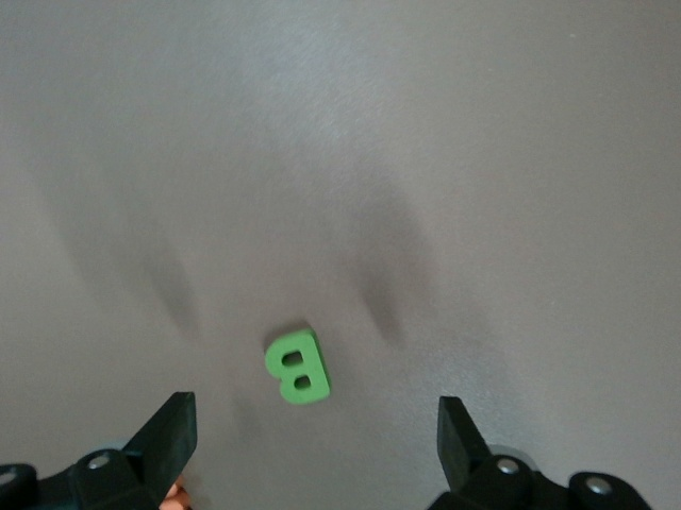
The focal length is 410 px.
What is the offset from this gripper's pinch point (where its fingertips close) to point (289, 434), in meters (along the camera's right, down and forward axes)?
(-0.016, 0.022, 0.033)

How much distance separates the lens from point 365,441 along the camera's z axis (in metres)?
0.197

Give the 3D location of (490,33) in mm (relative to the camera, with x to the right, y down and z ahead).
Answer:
(62, -97, 175)

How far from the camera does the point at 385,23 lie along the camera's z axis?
17.5 cm

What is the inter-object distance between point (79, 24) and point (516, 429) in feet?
0.883

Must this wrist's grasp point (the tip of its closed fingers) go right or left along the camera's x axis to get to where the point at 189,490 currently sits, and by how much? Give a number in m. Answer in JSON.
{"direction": "left", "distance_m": 0.065}

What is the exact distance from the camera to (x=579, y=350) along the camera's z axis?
7.47 inches

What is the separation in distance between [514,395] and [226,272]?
14.6cm

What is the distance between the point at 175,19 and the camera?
0.577ft

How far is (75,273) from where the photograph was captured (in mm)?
190

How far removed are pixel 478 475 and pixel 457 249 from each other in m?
0.104

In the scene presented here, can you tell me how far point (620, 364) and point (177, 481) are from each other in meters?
0.220

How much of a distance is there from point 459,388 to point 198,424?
0.126 meters

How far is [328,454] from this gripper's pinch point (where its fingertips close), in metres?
0.047

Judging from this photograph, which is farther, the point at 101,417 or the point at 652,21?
the point at 101,417

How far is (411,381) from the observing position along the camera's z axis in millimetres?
193

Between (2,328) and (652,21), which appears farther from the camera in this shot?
(2,328)

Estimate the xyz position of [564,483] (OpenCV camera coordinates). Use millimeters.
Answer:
(104, 106, 192)

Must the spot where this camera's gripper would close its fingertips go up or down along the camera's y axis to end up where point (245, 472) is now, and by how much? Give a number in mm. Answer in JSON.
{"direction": "down", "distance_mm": 42}

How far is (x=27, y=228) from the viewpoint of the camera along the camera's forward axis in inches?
7.38

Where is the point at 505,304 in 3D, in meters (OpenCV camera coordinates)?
(0.074, 0.021, 0.188)

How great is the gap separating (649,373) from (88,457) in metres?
0.225

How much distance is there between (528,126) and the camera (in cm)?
17.9

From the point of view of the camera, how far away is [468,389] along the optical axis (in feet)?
0.633
